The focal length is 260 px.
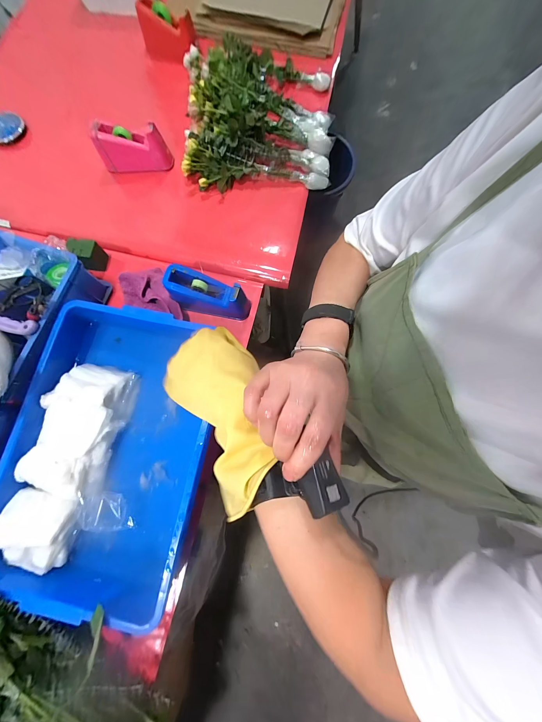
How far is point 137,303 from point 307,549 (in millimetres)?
689

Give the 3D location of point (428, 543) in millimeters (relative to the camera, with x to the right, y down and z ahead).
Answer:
(749, 864, 1227)

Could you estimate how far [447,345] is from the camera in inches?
8.64

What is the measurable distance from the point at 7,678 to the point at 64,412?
439 mm

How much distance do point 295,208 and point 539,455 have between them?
0.80 meters

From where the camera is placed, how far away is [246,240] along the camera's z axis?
770 millimetres

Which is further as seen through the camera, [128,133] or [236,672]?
[236,672]

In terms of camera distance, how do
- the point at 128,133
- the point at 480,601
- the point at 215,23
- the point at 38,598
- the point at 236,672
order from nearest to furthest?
the point at 480,601 → the point at 38,598 → the point at 128,133 → the point at 215,23 → the point at 236,672

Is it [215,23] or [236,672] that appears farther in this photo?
[236,672]

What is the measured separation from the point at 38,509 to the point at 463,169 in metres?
0.86

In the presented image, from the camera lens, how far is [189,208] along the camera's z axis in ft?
2.67

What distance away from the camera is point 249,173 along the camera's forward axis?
0.78 meters

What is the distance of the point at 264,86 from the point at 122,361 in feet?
3.22

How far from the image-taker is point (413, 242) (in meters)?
0.26

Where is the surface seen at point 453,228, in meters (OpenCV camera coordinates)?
(0.158, -0.115, 0.224)

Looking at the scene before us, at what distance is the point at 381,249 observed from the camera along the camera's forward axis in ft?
1.06

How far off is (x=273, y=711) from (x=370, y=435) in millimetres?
1795

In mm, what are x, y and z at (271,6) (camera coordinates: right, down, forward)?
(1, -1105, 807)

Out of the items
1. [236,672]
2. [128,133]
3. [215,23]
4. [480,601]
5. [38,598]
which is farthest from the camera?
[236,672]

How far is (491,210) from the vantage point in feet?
0.66

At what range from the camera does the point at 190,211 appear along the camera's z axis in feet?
2.66

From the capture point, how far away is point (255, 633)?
1290mm
